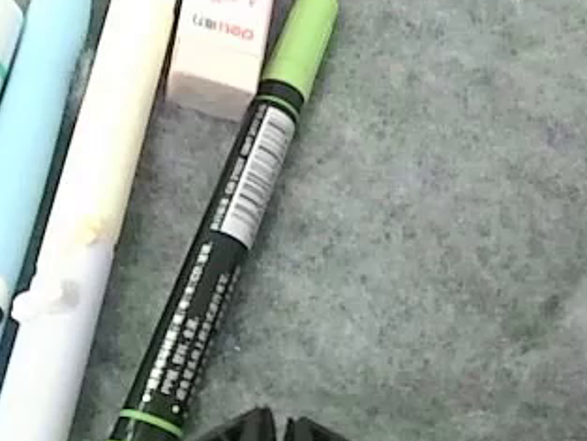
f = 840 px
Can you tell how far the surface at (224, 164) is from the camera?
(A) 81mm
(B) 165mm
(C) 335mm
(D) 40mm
(B)
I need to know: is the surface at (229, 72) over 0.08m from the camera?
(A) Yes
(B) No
(A)
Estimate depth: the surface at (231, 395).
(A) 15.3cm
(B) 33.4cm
(A)
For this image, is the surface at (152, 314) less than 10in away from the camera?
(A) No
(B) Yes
(B)
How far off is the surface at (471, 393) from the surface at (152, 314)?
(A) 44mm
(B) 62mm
(B)
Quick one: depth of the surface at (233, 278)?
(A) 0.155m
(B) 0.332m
(A)
